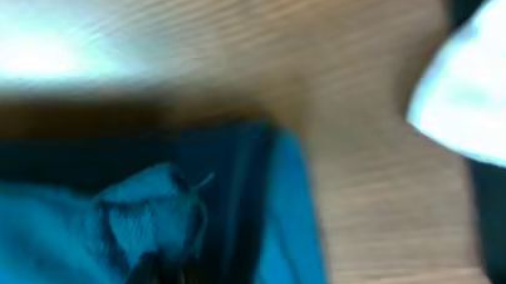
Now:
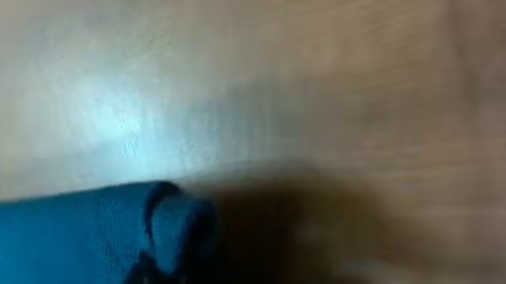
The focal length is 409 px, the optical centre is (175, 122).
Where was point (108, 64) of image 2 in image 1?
out of view
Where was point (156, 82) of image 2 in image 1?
out of view
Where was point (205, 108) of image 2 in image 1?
out of view
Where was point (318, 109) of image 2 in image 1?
out of view
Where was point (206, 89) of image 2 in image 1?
out of view
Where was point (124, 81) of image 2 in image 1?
out of view
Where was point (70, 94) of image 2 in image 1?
out of view
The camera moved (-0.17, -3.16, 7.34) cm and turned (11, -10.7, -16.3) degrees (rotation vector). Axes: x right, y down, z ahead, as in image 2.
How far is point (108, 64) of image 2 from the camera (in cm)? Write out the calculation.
Match in image 1: out of view, so can't triangulate
Depth ≈ 14.9 cm
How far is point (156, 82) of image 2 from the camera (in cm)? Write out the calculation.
Match in image 1: out of view, so can't triangulate
Depth ≈ 13.7 cm
